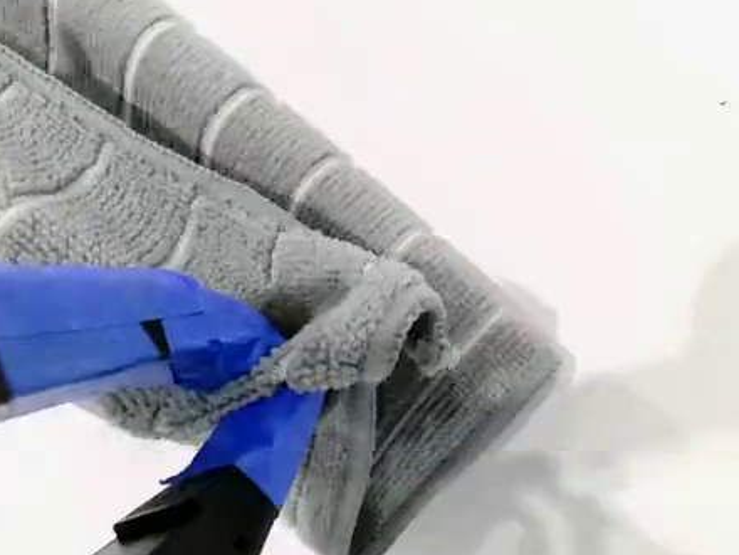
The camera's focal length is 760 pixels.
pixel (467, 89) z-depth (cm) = 17.0
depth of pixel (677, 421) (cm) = 17.3
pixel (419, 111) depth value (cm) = 17.6
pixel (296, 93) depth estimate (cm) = 18.7
